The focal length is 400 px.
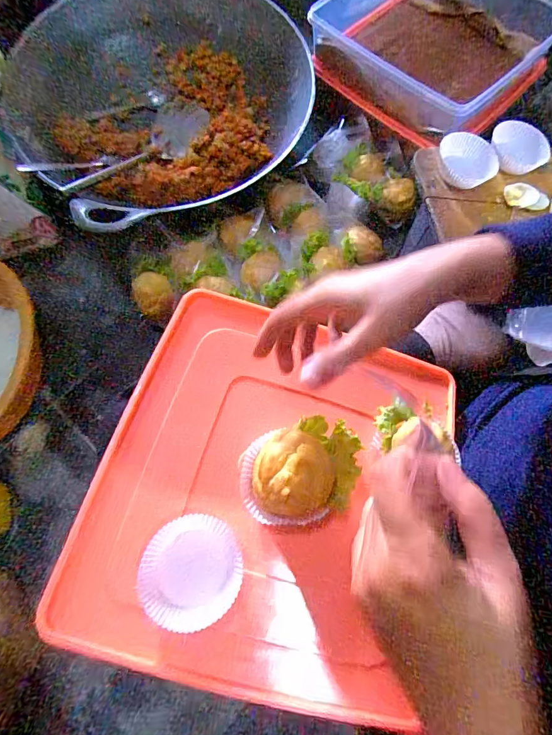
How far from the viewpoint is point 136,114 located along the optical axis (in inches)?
25.75

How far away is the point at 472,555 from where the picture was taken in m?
0.181

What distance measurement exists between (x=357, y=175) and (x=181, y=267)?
29.8 centimetres

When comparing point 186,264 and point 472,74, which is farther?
point 472,74

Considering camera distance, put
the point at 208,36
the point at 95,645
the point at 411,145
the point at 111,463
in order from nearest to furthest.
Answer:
the point at 95,645
the point at 111,463
the point at 411,145
the point at 208,36

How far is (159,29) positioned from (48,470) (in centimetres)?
70.2

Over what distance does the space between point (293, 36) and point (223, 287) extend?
1.356 feet

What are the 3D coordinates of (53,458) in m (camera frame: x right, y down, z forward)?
(-0.269, 0.107, 0.527)

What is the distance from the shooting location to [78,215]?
48.2cm

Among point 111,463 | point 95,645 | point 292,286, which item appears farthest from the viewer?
point 292,286

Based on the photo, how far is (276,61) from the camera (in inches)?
23.82

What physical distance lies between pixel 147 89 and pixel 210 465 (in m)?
0.627

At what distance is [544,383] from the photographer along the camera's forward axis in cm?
37.2

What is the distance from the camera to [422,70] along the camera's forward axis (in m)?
0.616

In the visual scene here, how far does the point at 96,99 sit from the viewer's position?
2.051ft

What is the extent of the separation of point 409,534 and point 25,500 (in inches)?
19.34

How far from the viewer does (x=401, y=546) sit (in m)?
0.174

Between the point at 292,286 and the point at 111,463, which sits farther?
the point at 292,286

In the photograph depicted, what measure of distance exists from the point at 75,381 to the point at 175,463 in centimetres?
25.2

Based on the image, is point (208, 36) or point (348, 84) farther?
point (208, 36)

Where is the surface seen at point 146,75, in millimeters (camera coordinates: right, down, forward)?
(-209, -477, 627)

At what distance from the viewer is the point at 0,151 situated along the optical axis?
0.508 meters

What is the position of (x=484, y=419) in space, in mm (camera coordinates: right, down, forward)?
(216, 52, 400)
